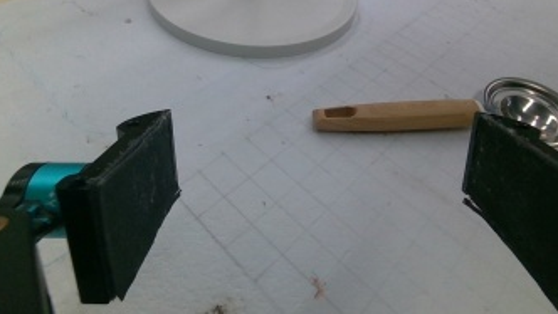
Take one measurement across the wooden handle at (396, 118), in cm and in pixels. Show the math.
Real size ≈ 1.9 cm
Opposite edges: (396, 103), (397, 130)
Size in pixels = sqrt((397 - 396)^2 + (130 - 103)^2) = 27 px
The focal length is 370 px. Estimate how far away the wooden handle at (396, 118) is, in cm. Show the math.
Distance from the camera = focal length * real size / size in pixels = 370 * 1.9 / 27 = 26.0 cm
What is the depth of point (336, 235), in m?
0.204
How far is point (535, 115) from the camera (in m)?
0.275
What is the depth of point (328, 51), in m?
0.322
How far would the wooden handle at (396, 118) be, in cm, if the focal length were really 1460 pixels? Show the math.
Distance from the camera = focal length * real size / size in pixels = 1460 * 1.9 / 27 = 102.7 cm
